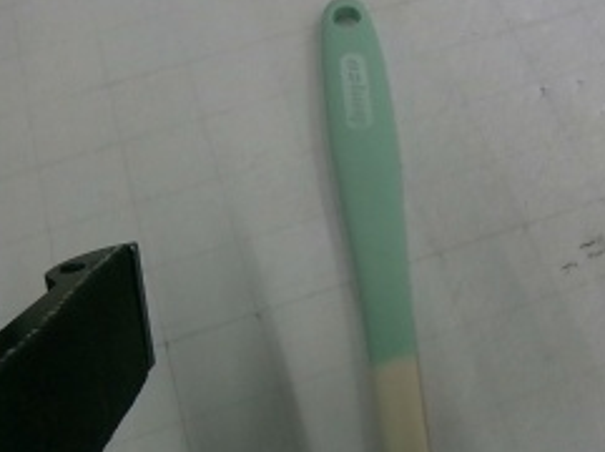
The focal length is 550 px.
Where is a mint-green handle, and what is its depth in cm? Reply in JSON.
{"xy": [362, 129], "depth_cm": 15.2}
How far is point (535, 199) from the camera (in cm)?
14.7
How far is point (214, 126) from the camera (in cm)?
15.6
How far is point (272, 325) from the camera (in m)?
0.137
